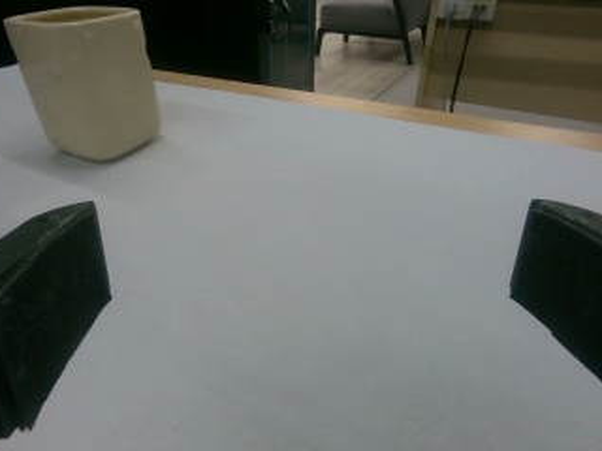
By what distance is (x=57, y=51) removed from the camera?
28.0 centimetres

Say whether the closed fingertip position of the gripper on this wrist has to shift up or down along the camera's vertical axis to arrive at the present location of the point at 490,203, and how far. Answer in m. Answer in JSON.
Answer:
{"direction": "up", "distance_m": 0.021}

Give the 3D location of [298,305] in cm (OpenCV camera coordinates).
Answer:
(-0.2, 4.1, 20.9)

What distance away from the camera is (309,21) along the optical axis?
1.986 metres

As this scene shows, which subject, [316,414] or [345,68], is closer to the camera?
[316,414]

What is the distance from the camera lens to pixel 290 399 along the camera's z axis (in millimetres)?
166

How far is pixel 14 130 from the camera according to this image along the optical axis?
0.399 metres

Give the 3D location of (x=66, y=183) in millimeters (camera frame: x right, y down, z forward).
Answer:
(-185, -33, 312)

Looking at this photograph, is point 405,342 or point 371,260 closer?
point 405,342

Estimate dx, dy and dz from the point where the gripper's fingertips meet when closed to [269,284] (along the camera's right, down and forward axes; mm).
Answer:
(-20, 26, 109)

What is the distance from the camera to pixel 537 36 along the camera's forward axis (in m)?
1.290

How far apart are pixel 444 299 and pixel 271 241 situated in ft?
0.341

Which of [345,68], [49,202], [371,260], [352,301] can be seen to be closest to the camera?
[352,301]

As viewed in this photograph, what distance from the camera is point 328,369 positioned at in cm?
17.9

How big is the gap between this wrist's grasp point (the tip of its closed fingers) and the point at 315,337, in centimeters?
9.3

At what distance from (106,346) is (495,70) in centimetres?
152.9

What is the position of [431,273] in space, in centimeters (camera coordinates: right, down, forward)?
(7.2, 2.6, 22.9)

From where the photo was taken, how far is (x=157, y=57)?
4.358 feet

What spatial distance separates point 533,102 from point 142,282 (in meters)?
1.519

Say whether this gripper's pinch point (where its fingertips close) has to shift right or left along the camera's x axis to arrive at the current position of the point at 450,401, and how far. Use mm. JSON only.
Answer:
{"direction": "right", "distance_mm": 57}

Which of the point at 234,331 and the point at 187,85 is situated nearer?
the point at 234,331

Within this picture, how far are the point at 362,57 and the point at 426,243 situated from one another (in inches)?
136.15

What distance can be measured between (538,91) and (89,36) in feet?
4.787

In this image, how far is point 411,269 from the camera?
23.1 centimetres

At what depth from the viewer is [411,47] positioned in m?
3.460

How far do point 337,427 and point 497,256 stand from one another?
141mm

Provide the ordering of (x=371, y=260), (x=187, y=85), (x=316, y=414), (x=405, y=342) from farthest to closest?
(x=187, y=85), (x=371, y=260), (x=405, y=342), (x=316, y=414)
